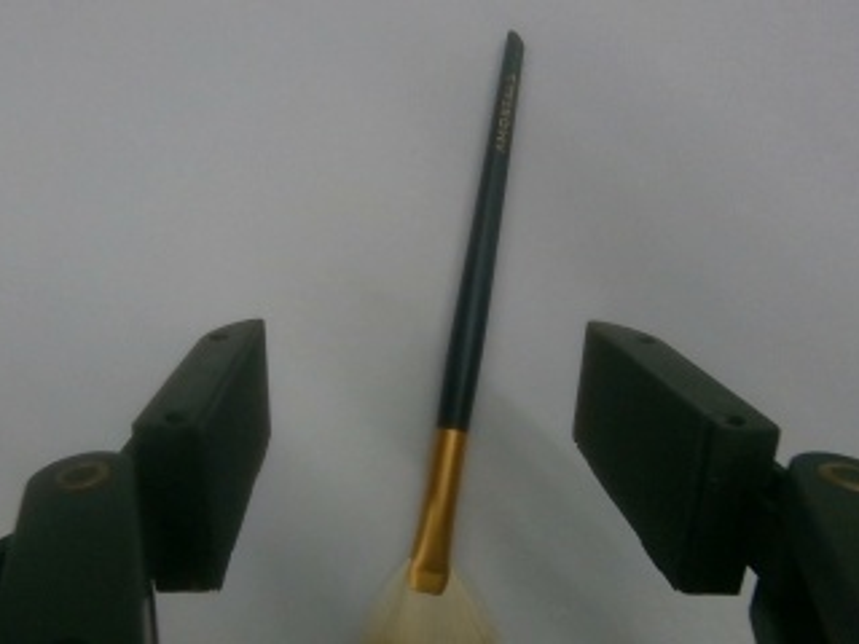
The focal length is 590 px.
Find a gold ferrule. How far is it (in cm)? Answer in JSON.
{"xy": [428, 575], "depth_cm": 13.0}
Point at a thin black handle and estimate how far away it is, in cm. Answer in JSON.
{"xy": [471, 315], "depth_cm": 14.4}
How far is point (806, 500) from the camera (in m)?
0.062
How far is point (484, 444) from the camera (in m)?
0.142
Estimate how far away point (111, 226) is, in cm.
15.8
